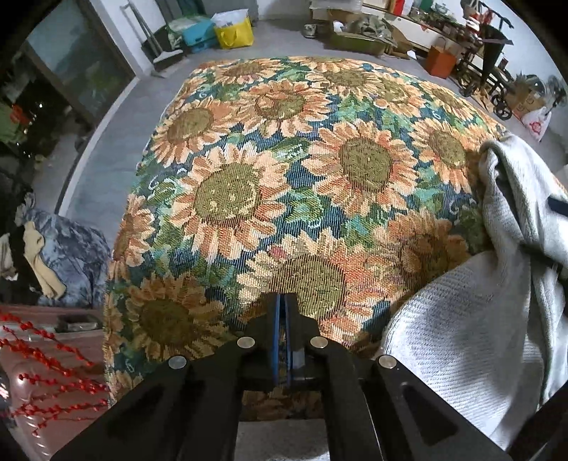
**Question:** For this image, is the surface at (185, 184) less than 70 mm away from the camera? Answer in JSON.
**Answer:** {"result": false}

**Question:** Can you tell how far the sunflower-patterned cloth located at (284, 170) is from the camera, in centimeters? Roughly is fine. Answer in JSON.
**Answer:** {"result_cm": 15}

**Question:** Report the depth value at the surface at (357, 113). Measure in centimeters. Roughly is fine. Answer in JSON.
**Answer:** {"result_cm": 16}

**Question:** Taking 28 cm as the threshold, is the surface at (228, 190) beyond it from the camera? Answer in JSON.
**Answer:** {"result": false}

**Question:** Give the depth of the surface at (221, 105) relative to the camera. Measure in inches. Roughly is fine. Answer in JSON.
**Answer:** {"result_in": 7}

